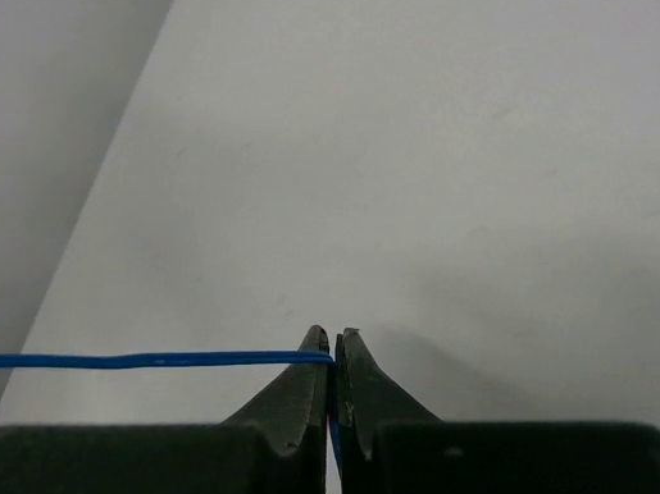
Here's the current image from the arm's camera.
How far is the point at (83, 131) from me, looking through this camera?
601 mm from the camera.
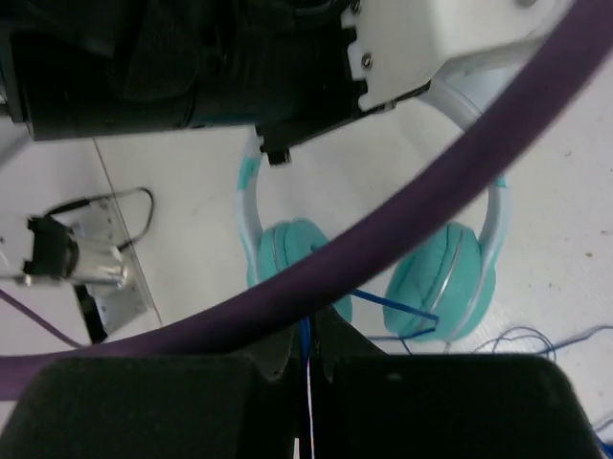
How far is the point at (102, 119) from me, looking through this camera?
115 mm from the camera.
